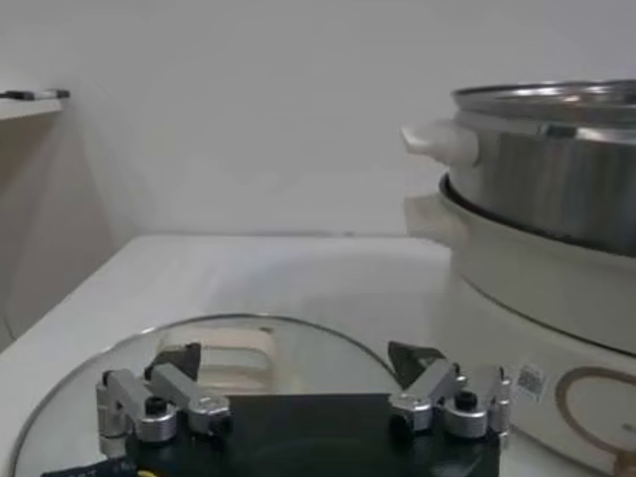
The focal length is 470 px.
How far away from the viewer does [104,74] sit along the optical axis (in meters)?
0.635

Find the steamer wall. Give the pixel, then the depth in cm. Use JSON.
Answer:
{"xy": [588, 160], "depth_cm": 25.0}

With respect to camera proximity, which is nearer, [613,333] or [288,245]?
[613,333]

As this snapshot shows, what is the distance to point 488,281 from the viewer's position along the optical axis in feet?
1.068

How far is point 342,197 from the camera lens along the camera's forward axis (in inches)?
26.79

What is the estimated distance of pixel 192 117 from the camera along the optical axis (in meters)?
0.651

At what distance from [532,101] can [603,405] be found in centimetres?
17.5

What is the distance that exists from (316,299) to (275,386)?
19.9cm

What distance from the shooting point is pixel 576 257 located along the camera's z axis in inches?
10.39

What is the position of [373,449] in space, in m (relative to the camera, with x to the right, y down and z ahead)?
(0.017, 0.065, 0.147)

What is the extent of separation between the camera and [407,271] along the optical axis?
582mm

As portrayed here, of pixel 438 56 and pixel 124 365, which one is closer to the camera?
pixel 124 365

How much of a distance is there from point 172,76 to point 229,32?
0.100m

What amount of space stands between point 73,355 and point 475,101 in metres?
0.392

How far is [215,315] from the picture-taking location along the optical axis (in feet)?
1.542

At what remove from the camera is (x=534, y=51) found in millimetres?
606

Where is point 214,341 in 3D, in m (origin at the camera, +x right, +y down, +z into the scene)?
(-0.070, 0.069, 0.309)

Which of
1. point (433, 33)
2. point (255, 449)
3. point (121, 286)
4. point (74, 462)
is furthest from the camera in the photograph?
point (433, 33)
